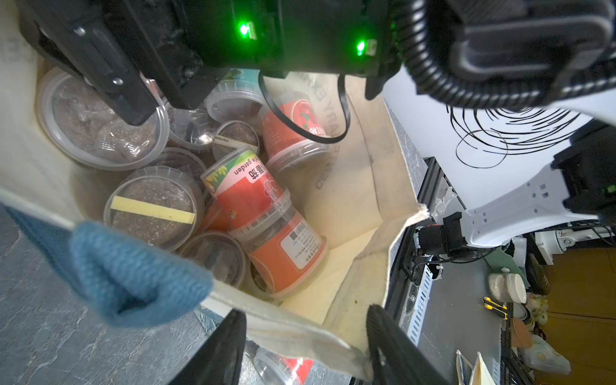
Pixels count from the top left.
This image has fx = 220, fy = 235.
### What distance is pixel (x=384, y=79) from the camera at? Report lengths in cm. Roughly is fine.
11

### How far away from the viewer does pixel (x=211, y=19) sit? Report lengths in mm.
106

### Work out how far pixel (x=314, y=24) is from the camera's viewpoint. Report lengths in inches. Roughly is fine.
4

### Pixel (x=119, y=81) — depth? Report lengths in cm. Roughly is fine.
11

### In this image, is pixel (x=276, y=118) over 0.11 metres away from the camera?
Yes

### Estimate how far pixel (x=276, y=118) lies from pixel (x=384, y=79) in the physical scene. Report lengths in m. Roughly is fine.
0.13

